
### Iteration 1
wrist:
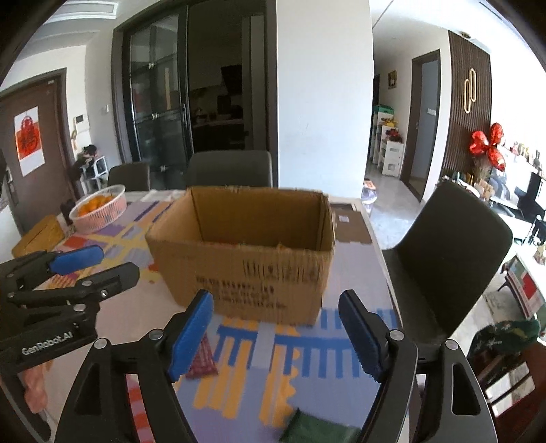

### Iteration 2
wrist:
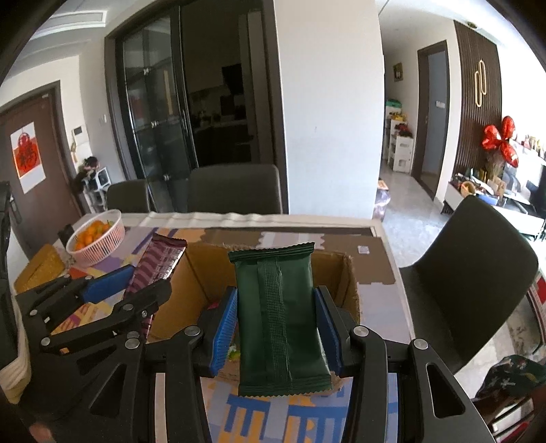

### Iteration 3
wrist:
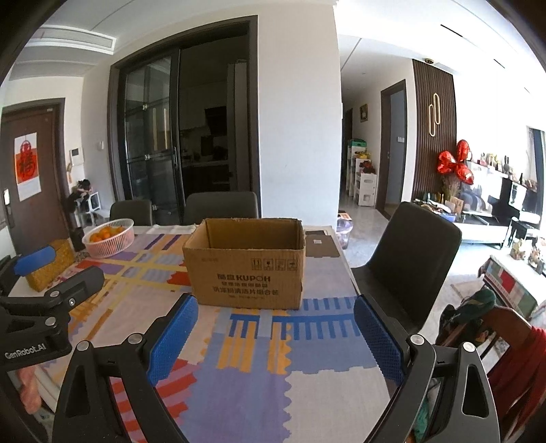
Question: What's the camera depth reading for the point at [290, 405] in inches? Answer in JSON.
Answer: {"value_in": 9.2}

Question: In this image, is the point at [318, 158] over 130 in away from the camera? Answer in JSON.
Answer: {"value": false}

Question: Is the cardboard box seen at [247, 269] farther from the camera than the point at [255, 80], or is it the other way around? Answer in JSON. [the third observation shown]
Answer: {"value": "point at [255, 80]"}

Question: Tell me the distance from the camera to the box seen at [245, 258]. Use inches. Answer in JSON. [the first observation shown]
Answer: {"value_in": 8.6}

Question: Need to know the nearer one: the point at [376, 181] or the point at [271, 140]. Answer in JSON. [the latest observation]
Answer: {"value": "point at [271, 140]"}

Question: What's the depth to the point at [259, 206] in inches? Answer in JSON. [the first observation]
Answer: {"value_in": 13.6}

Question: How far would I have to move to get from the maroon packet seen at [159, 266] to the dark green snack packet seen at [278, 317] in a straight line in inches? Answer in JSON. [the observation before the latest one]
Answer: {"value_in": 4.4}

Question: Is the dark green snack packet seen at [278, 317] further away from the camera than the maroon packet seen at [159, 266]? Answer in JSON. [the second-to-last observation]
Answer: {"value": false}

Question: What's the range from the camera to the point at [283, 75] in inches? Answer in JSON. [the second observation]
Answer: {"value_in": 37.2}

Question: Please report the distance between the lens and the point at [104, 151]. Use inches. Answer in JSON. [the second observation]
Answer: {"value_in": 57.1}

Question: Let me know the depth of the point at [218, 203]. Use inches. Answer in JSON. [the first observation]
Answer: {"value_in": 13.9}

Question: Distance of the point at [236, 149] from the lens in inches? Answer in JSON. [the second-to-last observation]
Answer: {"value_in": 104.6}

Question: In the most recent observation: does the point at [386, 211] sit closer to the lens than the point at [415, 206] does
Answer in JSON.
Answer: {"value": false}

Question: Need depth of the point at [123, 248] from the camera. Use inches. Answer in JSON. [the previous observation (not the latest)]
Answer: {"value_in": 21.4}

